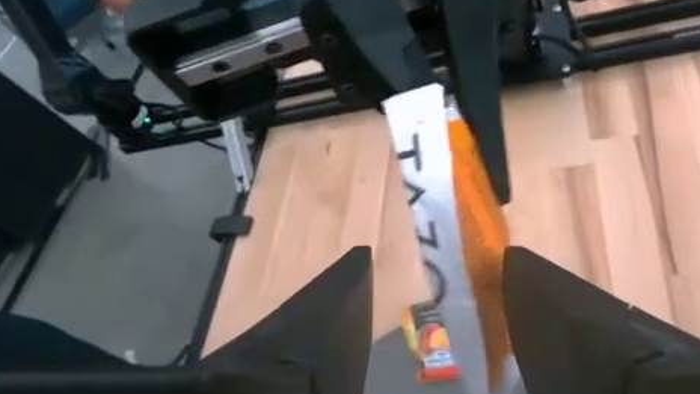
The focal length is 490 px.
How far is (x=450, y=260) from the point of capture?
10.8cm

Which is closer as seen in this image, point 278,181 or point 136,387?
point 136,387

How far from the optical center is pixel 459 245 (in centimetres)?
10.8

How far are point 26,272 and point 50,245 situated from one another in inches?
5.48

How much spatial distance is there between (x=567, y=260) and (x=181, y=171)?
6.415ft

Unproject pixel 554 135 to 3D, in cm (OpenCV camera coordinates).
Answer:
(22.4, -6.8, 51.3)

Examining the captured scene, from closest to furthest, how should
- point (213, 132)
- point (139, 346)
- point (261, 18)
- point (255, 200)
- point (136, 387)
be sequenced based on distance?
point (136, 387), point (261, 18), point (255, 200), point (213, 132), point (139, 346)

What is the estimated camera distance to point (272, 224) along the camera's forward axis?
24.45 inches

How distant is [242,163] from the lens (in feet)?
2.205

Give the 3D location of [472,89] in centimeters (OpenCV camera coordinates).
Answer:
(3.5, -3.0, 13.5)

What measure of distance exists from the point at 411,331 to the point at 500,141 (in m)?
0.352

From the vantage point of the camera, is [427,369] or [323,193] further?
[323,193]

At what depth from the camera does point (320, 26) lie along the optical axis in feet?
0.492

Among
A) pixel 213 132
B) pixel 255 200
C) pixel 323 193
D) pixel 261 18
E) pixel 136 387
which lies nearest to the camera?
pixel 136 387

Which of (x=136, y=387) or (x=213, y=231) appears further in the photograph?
(x=213, y=231)

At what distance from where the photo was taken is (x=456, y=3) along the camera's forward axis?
0.138 meters

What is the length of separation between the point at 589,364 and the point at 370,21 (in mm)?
110

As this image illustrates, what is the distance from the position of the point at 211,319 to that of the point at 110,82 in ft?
1.328

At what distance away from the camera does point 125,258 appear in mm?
1990

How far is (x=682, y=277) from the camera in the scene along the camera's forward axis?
38.7cm

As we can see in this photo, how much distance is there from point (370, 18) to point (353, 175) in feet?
1.522

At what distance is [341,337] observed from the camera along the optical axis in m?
0.068

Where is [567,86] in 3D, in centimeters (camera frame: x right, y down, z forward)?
(25.2, -12.7, 53.9)
